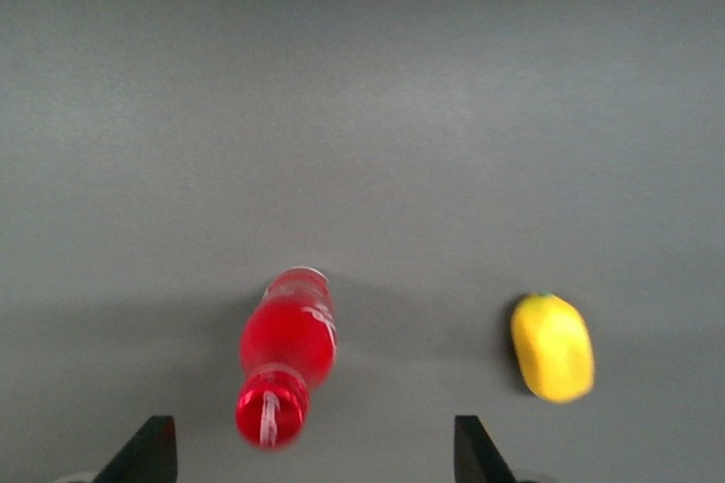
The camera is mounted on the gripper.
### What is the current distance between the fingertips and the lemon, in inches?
Approximately 9.3 inches

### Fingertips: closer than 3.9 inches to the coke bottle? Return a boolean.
True

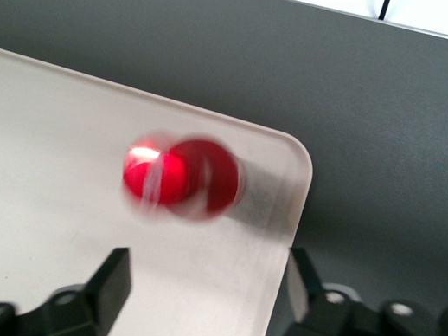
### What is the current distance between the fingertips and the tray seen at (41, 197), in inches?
Approximately 9.6 inches

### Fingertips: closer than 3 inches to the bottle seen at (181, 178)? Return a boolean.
True

